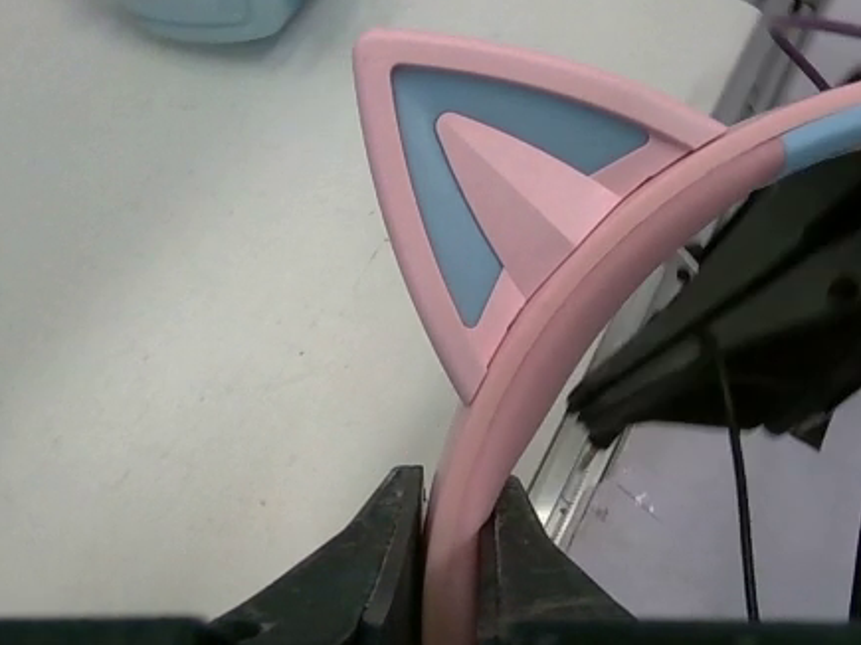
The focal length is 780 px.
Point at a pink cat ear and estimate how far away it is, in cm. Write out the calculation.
Location: (505, 149)
Endpoints: (359, 45), (574, 246)
Apparent span = √((574 - 359)² + (246 - 45)²) = 294 px
True span ≈ 4.3 cm
Distance from the camera = focal length · true span / apparent span = 780 · 4.3 / 294 = 11.4 cm
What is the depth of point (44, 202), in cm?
47.9
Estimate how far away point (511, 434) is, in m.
0.11
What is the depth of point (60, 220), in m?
0.48
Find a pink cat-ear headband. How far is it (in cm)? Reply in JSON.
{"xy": [539, 179], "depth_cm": 11.4}
